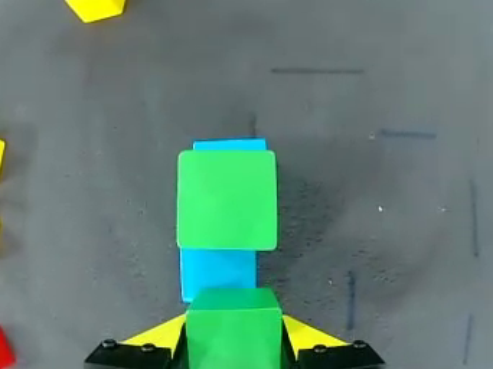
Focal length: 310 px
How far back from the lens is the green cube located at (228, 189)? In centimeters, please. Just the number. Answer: 9.0
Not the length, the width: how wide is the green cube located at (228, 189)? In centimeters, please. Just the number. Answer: 2.9
